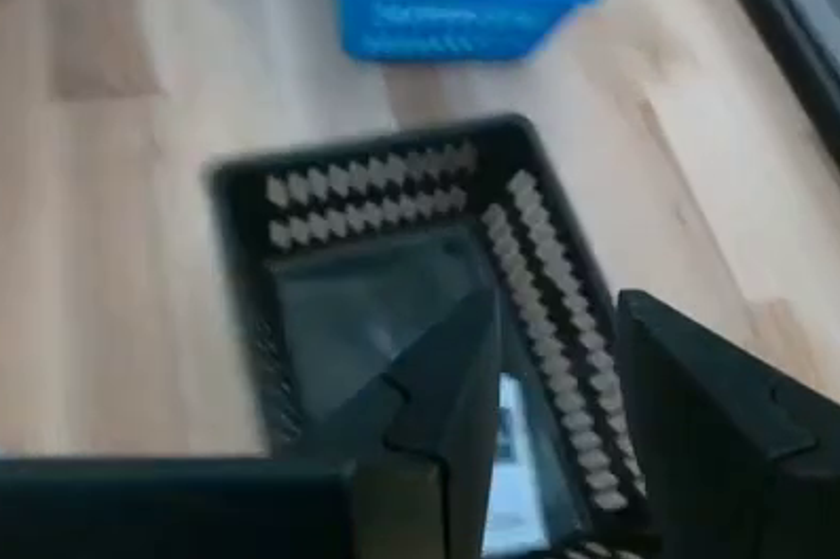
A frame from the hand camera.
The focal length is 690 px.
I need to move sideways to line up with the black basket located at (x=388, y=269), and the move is 51 millimetres to the left.
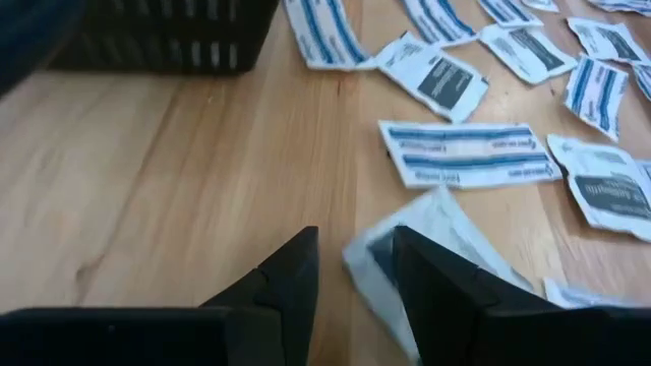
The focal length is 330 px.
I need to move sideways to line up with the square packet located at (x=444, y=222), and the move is 35 millimetres to the right.
